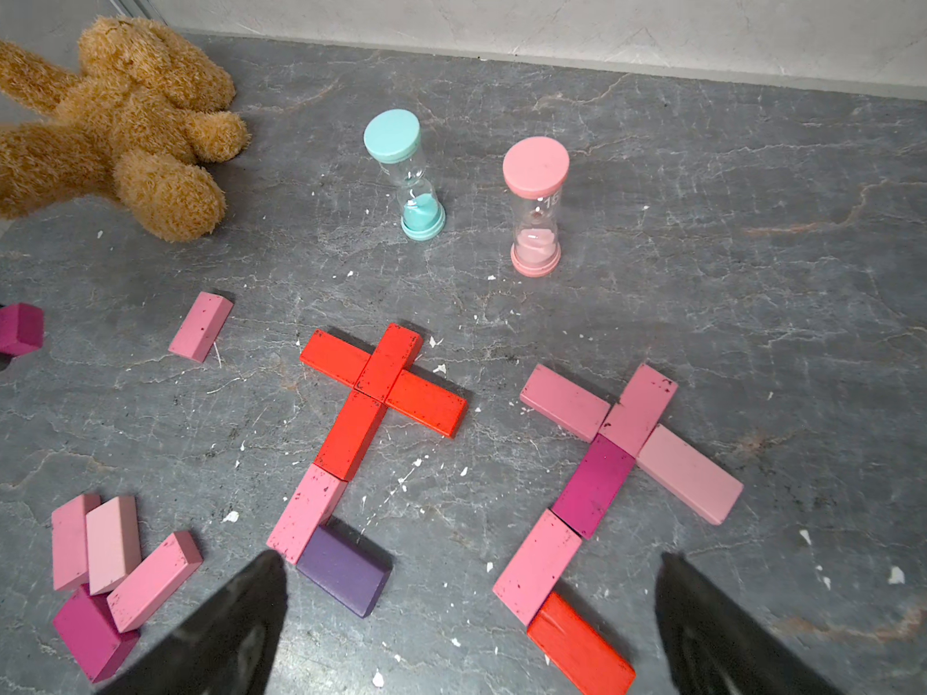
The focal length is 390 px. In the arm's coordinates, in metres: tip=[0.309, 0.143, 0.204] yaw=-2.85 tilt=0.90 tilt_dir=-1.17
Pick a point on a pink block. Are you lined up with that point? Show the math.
Pink block: at (540, 560)
Where the gripper would land, going straight down: (515, 551)
Gap right in the image ≈ 0.016 m
Gap up in the image ≈ -0.006 m
Image right, in the arm's axes = (cos(yaw), sin(yaw)) = (cos(-2.85), sin(-2.85)) = (-0.958, -0.287)
Image up, in the arm's axes = (-sin(yaw), cos(yaw)) = (0.287, -0.958)
Move = gap right × image right + gap up × image up = 0.016 × (-0.958, -0.287) + (-0.006) × (0.287, -0.958) = (-0.017, 0.001) m
Target = tip + move = (0.309, 0.143) + (-0.017, 0.001) = (0.292, 0.144) m
Length of the move = √((-0.017)² + 0.001²) = 0.017 m
Lined up (within 0.02 m)? 0.017 < 0.02, so yes
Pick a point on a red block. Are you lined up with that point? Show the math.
Red block: at (397, 351)
Where the gripper would land, going straight down: (515, 551)
Gap right in the image ≈ -0.090 m
Gap up in the image ≈ 0.137 m
Image right, in the arm's axes = (cos(yaw), sin(yaw)) = (cos(-2.85), sin(-2.85)) = (-0.958, -0.287)
Image up, in the arm's axes = (-sin(yaw), cos(yaw)) = (0.287, -0.958)
Move = gap right × image right + gap up × image up = -0.090 × (-0.958, -0.287) + 0.137 × (0.287, -0.958) = (0.126, -0.105) m
Target = tip + move = (0.309, 0.143) + (0.126, -0.105) = (0.435, 0.038) m
Length of the move = √(0.126² + (-0.105)²) = 0.164 m
Lined up (within 0.02 m)? 0.164 ≥ 0.02, so no
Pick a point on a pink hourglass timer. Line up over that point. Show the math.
Pink hourglass timer: at (536, 160)
Where the gripper would land, going straight down: (515, 551)
Gap right in the image ≈ 0.028 m
Gap up in the image ≈ 0.220 m
Image right, in the arm's axes = (cos(yaw), sin(yaw)) = (cos(-2.85), sin(-2.85)) = (-0.958, -0.287)
Image up, in the arm's axes = (-sin(yaw), cos(yaw)) = (0.287, -0.958)
Move = gap right × image right + gap up × image up = 0.028 × (-0.958, -0.287) + 0.220 × (0.287, -0.958) = (0.036, -0.219) m
Target = tip + move = (0.309, 0.143) + (0.036, -0.219) = (0.345, -0.076) m
Length of the move = √(0.036² + (-0.219)²) = 0.222 m
Lined up before the move (within 0.02 m)? 0.222 ≥ 0.02, so no
